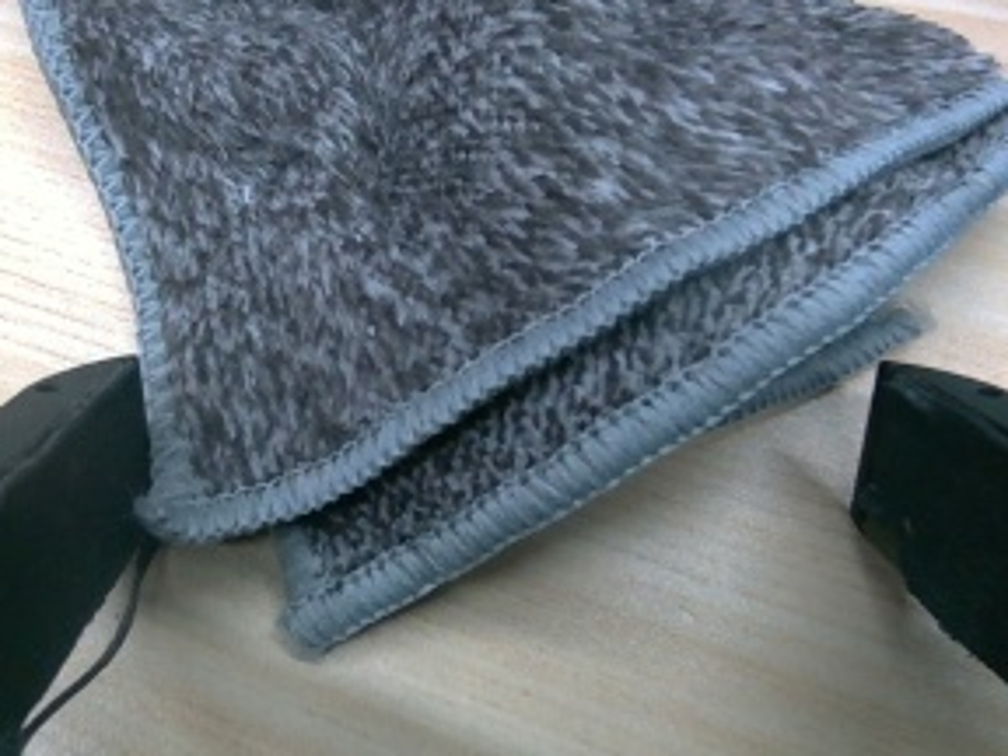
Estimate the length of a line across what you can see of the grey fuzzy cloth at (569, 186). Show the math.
Real size: about 11.0 cm
Edge pixels: (134, 289), (1006, 83)
Size in the image = sqrt((1006 - 134)^2 + (289 - 83)^2) = 896 px
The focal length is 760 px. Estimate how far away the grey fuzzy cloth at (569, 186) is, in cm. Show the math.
Distance from the camera = focal length * real size / size in the image = 760 * 11.0 / 896 = 9.3 cm
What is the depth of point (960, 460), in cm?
7.1
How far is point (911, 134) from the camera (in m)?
0.093
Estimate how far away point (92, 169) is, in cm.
9.9
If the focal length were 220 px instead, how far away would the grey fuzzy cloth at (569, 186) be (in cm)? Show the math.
Distance from the camera = focal length * real size / size in the image = 220 * 11.0 / 896 = 2.7 cm
